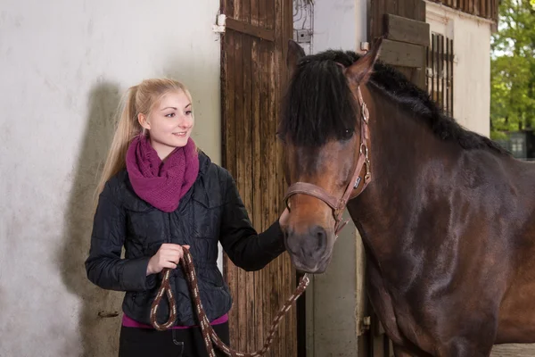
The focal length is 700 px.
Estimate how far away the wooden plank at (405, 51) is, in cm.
559.4
